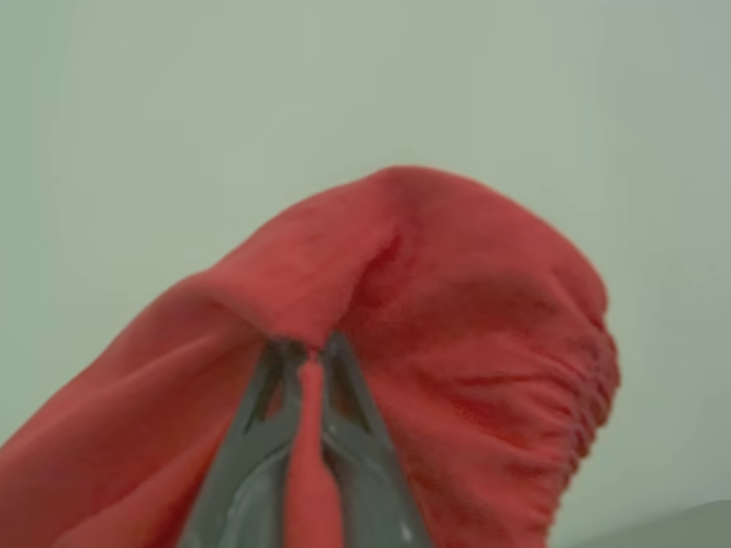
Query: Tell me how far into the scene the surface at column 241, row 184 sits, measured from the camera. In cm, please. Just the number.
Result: 60.4
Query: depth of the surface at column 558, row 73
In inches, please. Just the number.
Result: 32.5
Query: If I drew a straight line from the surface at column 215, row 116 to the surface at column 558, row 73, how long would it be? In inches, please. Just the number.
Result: 19.2
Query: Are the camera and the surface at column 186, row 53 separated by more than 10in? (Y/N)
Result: Y
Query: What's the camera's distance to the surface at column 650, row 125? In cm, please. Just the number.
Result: 90.8
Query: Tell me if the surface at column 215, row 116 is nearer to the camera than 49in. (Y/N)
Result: Y
